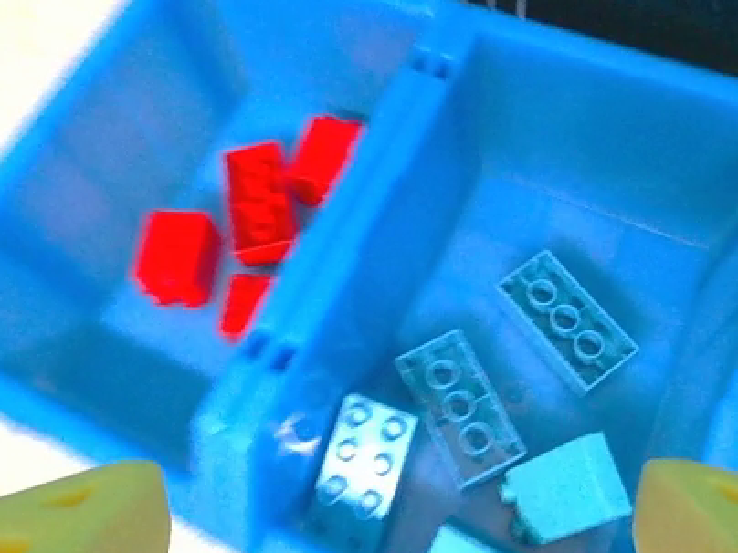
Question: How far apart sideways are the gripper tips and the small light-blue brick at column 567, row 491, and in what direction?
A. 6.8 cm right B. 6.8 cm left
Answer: A. 6.8 cm right

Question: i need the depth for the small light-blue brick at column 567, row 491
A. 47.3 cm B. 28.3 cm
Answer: B. 28.3 cm

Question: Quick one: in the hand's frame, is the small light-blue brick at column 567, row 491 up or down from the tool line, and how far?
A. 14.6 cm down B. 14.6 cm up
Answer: A. 14.6 cm down

